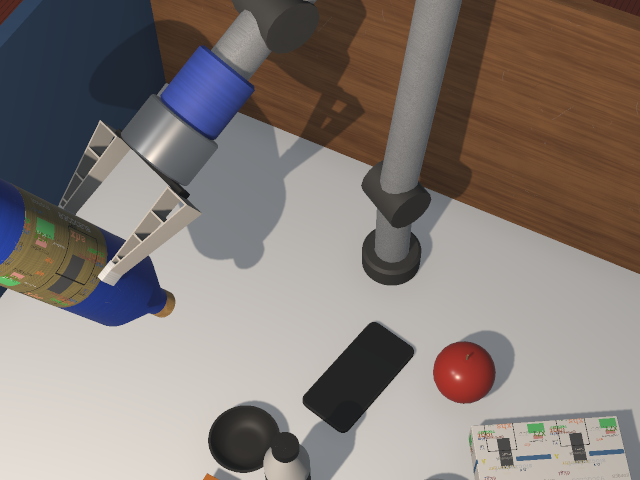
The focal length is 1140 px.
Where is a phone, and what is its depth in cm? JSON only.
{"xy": [358, 377], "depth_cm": 141.2}
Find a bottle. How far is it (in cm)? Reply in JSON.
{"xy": [71, 263], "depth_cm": 104.4}
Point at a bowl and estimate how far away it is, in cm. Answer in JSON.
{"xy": [242, 438], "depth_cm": 137.4}
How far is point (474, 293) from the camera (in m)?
1.485
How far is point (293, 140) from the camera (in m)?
1.626
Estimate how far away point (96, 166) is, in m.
1.116
